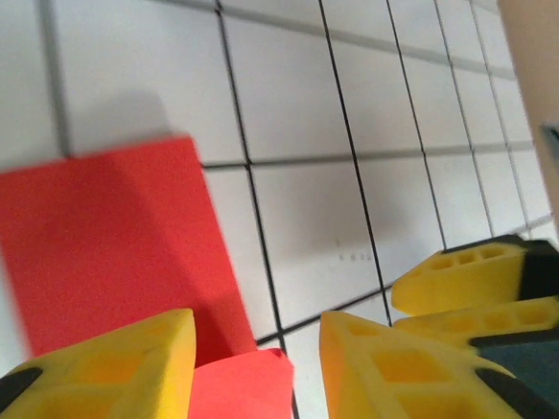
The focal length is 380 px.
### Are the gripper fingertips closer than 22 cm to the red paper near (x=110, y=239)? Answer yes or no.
Yes.

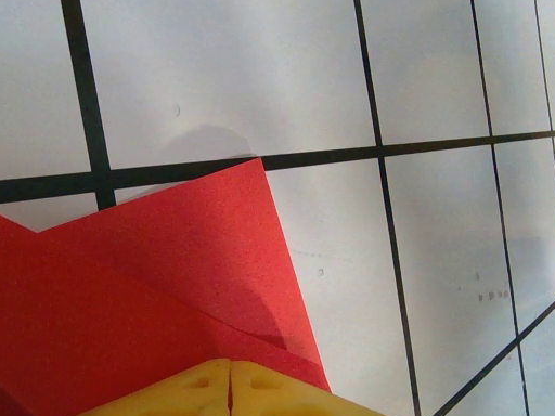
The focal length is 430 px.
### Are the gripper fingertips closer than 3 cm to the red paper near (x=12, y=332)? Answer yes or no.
No.

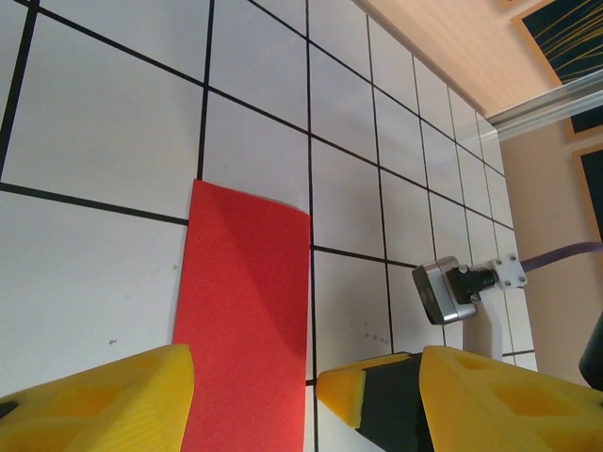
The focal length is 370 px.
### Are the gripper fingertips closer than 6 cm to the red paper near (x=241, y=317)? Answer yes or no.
No.

